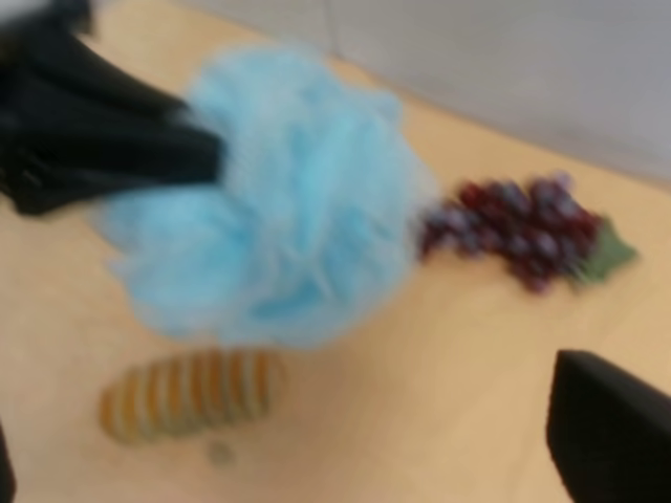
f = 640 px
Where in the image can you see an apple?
Not found.

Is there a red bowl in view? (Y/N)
N.

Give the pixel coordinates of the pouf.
<282, 231>

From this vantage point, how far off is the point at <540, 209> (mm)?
503

